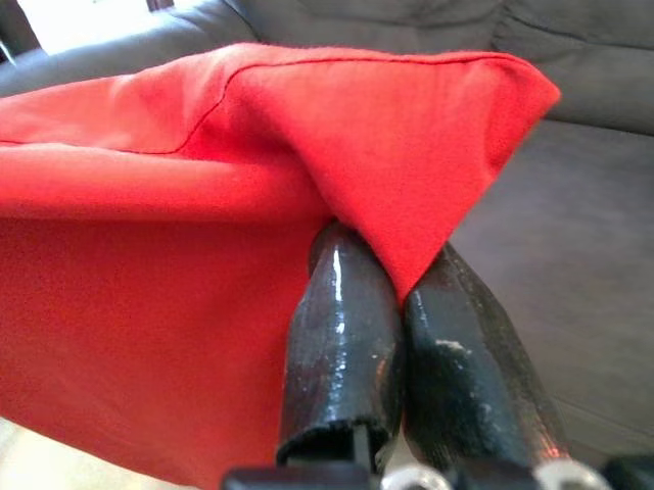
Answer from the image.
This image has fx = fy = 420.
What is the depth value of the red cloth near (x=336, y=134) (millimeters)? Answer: About 66 millimeters.
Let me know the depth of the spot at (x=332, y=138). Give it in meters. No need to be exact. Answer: Somewhere near 0.07 meters.
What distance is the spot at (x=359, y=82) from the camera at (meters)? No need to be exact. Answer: Looks like 0.07 meters.
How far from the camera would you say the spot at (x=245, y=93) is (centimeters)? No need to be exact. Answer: The depth is 8 centimeters.
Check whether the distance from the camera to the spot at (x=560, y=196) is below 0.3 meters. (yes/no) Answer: No
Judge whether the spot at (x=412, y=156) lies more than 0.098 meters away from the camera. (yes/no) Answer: No
